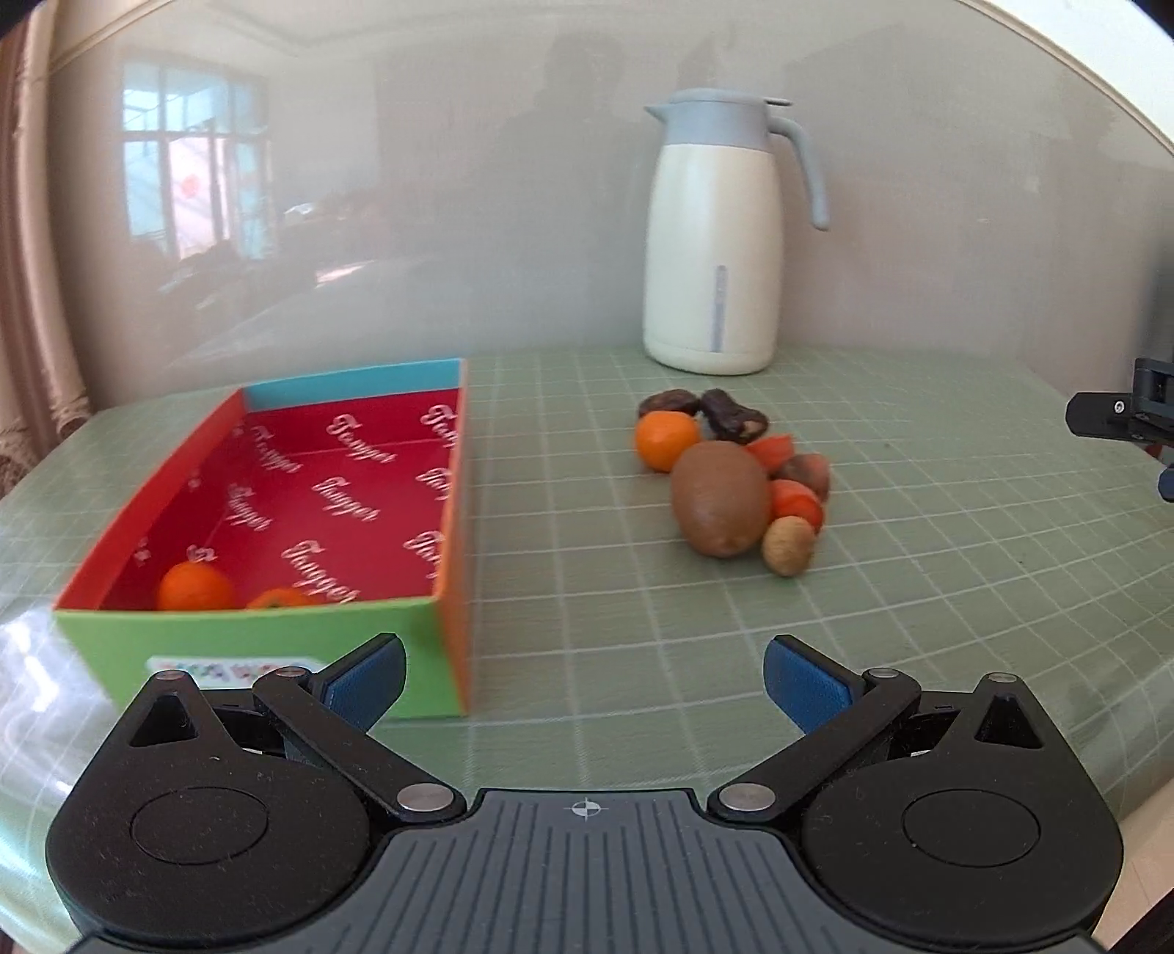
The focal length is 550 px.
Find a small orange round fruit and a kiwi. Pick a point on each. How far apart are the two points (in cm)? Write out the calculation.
Small orange round fruit: pixel (666, 435), depth ≈ 31.0 cm
Kiwi: pixel (719, 481), depth ≈ 24.4 cm
Difference across the image ≈ 3.3 cm
Depth difference = 31.0 - 24.4 = 6.6 cm
Distance = sqrt(difference across the image^2 + depth difference^2) = sqrt(3.3^2 + 6.6^2) = 7.4 cm
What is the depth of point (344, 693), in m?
0.096
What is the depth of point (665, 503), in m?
0.301
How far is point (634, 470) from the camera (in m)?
0.331
